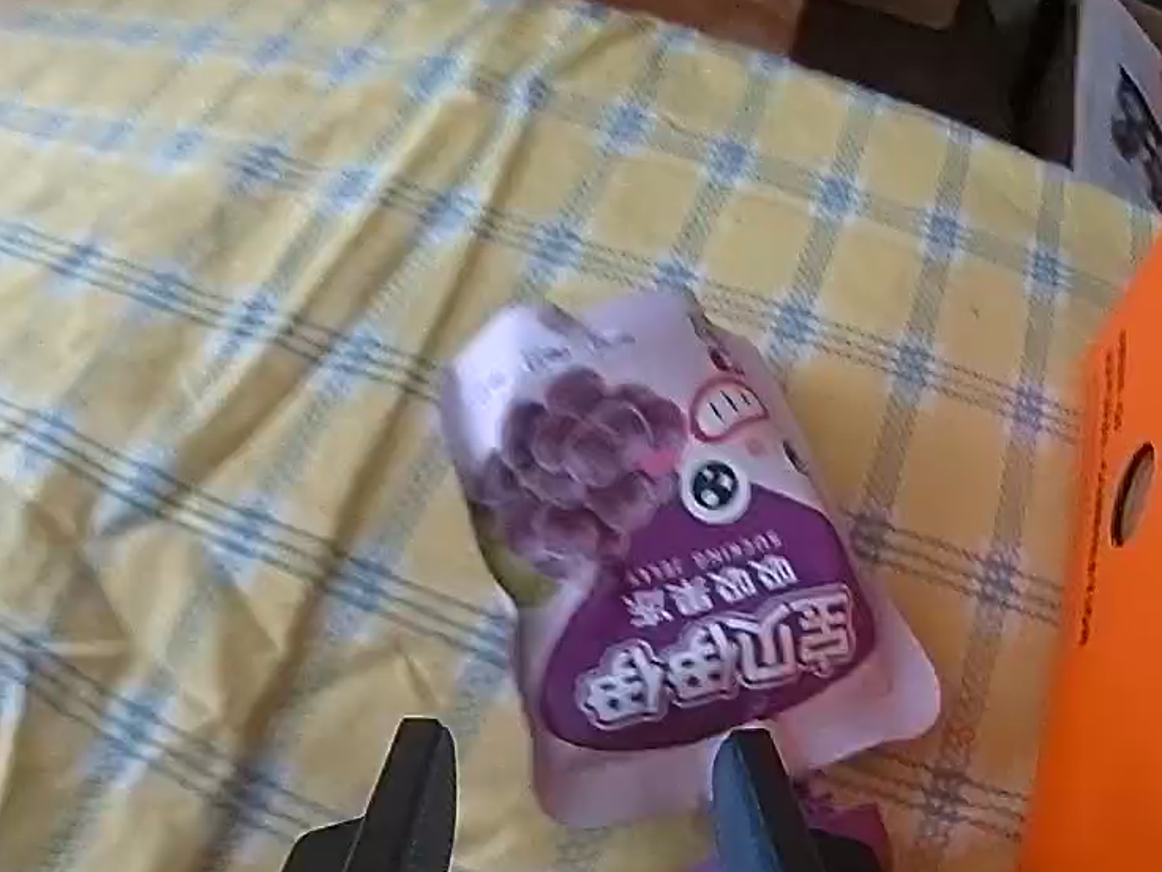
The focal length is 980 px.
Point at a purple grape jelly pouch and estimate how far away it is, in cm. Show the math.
Location: (660, 558)
Endpoints: (500, 585), (825, 499)
Size in the image = sqrt((825 - 500)**2 + (585 - 499)**2) = 336 px
Actual size ~ 6.0 cm
Depth = focal length * actual size / size in the image = 980 * 6.0 / 336 = 17.5 cm
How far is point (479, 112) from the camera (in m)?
0.244
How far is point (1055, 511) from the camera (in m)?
0.195
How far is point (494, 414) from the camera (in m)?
0.169
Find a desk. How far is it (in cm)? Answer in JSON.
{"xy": [166, 334], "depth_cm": 21.1}
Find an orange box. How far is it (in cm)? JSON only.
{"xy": [1161, 653], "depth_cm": 12.2}
